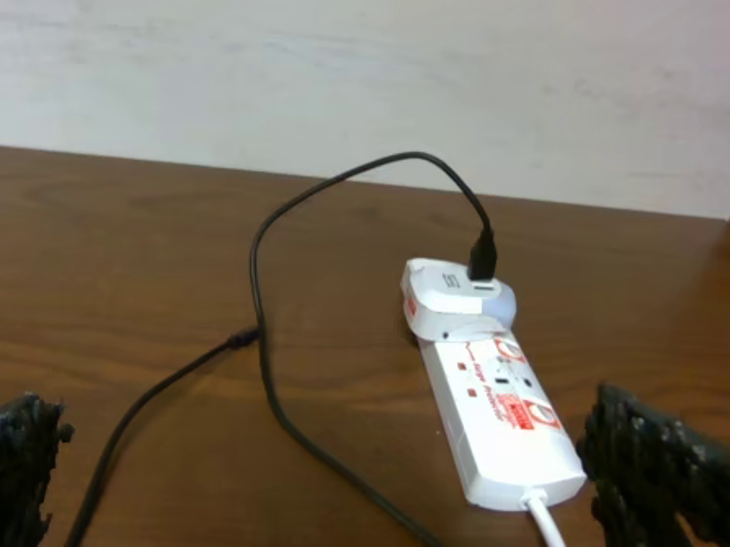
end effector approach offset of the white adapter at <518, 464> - 13.0 cm
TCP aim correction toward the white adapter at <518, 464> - 10.7 cm right; 14.2 cm down
